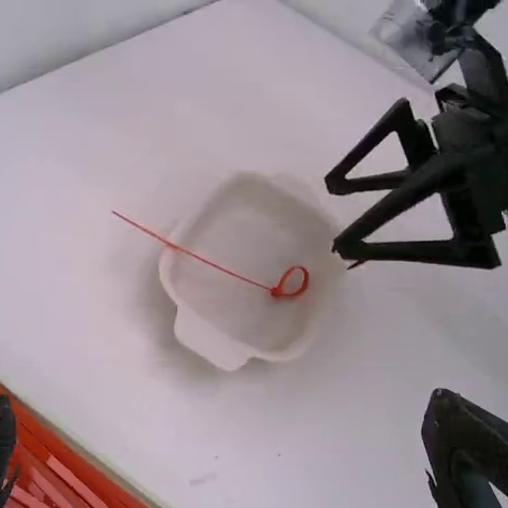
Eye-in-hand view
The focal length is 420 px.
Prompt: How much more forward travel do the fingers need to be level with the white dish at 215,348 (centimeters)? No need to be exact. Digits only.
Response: 17

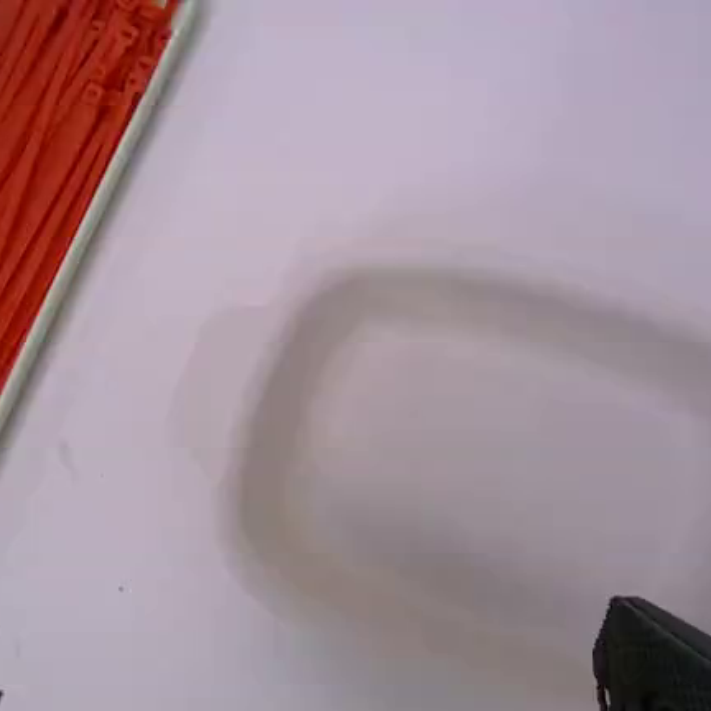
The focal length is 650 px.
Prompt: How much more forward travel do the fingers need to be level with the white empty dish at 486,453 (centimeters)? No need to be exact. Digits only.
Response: 15

